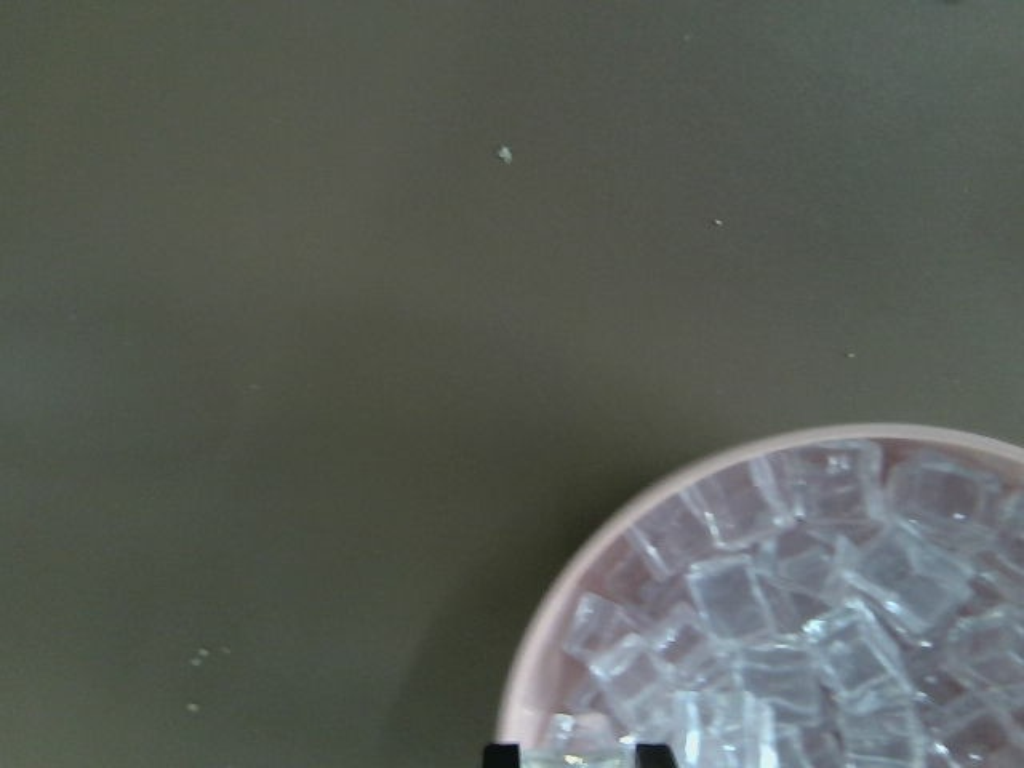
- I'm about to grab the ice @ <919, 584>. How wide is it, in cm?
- Best guess: 2.4cm.
